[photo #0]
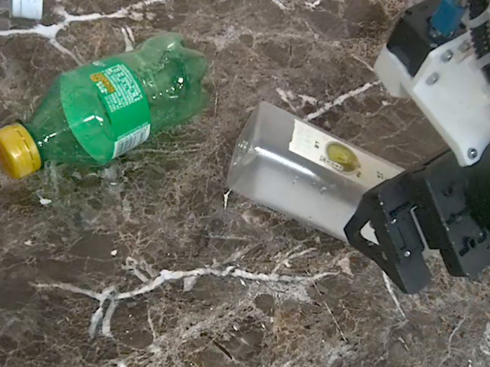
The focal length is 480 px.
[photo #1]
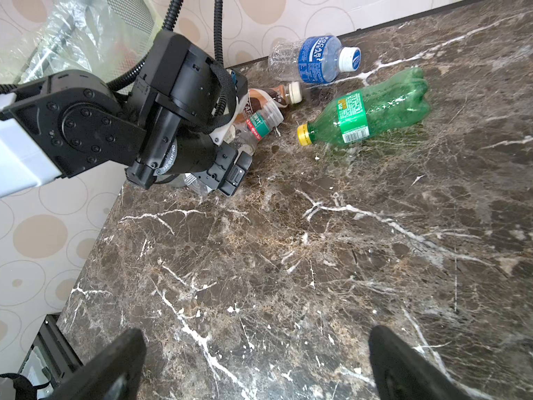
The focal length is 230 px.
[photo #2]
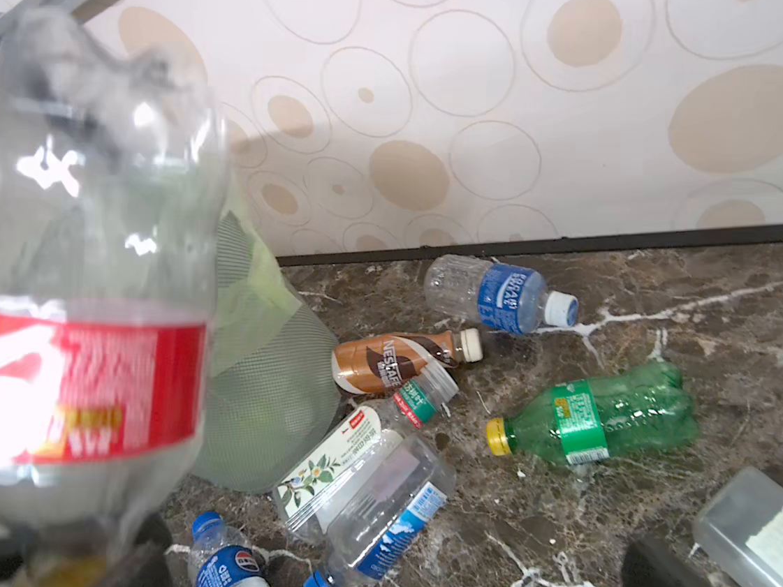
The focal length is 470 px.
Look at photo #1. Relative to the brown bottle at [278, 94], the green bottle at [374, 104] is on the right in the image.
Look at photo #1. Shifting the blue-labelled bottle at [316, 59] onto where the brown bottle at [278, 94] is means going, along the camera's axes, 2.2 in left, 1.3 in down and 1.7 in forward.
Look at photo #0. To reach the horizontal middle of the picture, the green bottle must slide right.
